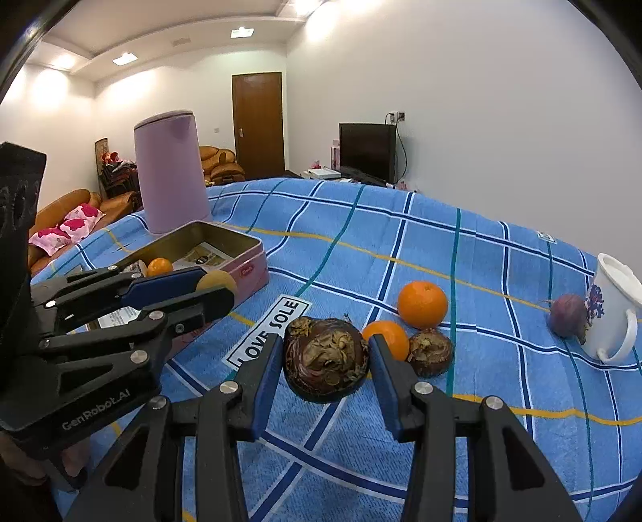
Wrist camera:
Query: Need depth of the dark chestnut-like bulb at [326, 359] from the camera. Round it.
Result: The depth is 10 centimeters.
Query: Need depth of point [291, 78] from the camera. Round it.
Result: The depth is 306 centimeters.
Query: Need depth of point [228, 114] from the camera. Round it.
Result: The depth is 326 centimeters.
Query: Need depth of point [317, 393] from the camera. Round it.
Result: The depth is 10 centimeters.
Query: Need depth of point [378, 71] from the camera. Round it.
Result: The depth is 144 centimeters.
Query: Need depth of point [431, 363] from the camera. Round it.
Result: The depth is 16 centimeters.
